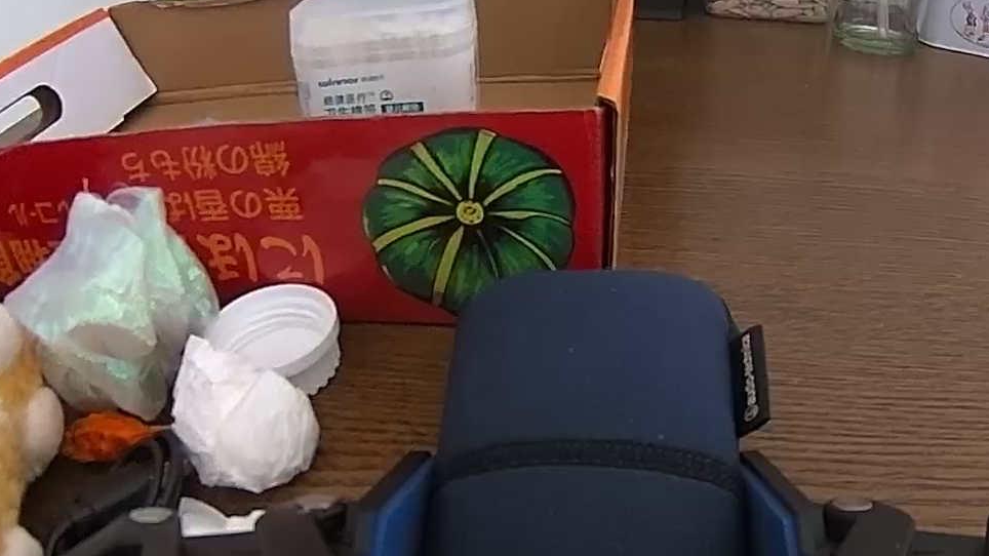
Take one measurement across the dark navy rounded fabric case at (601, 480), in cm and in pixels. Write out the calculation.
Physical size: about 4.7 cm
Edge pixels: (436, 478), (740, 482)
Apparent size = sqrt((740 - 436)^2 + (482 - 478)^2) = 304 px
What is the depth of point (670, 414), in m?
0.117
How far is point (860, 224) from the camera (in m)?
0.278
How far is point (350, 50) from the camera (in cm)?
24.2
